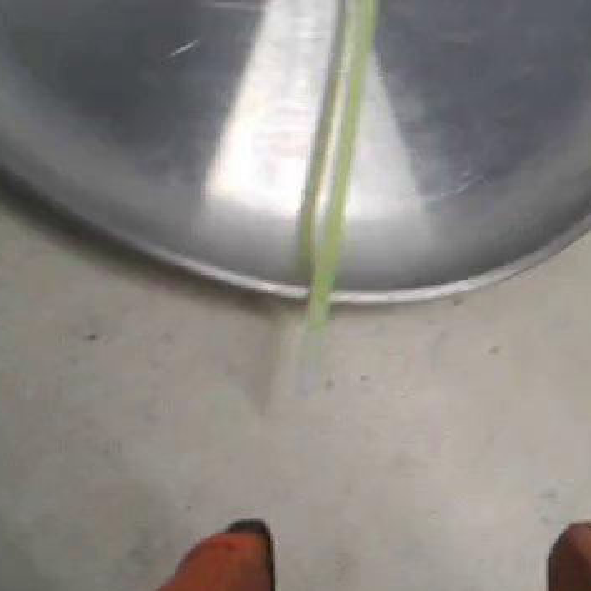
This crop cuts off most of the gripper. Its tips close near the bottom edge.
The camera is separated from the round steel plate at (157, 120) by 8.2 inches.
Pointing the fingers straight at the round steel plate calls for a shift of 2.6 inches left and 2.2 inches up.
